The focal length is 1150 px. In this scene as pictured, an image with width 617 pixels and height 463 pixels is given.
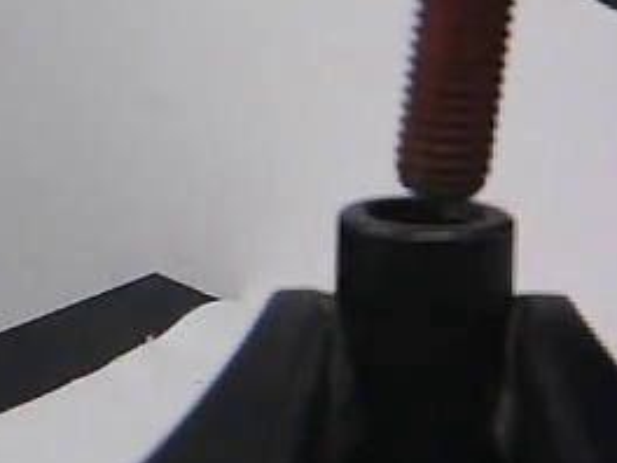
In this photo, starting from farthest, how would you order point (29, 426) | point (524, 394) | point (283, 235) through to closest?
point (283, 235), point (29, 426), point (524, 394)

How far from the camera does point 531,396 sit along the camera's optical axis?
0.326ft

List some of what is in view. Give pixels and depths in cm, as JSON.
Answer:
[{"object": "copper bolt", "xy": [459, 68], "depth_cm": 10.5}, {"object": "black sleeve", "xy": [426, 244], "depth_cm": 10.2}]

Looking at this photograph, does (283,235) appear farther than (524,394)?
Yes

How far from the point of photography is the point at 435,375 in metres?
0.104

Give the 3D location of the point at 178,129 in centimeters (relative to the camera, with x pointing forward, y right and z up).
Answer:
(86.0, -9.6, 7.5)

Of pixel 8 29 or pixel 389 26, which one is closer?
pixel 389 26

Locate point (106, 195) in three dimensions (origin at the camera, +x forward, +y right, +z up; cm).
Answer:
(91.8, -15.6, 2.9)

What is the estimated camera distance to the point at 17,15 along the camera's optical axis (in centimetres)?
90.3

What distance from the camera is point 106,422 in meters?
0.713

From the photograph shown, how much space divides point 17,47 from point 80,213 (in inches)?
5.50

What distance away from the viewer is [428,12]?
105 millimetres

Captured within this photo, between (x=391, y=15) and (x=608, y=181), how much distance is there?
17.3 centimetres

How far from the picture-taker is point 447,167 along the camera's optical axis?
10.7cm

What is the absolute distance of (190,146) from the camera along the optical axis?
0.860 m

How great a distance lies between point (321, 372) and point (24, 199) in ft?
2.923

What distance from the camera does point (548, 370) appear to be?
0.099m
